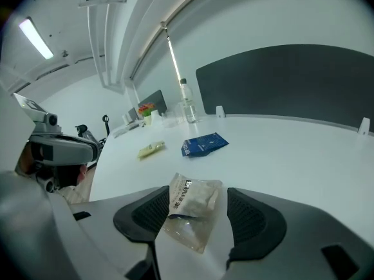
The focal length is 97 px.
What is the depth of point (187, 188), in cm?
13.5
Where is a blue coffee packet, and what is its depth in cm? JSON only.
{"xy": [204, 143], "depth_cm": 25.4}
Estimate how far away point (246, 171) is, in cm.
15.5
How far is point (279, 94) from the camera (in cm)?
24.8
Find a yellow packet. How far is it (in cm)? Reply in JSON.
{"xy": [150, 149], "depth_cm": 30.7}
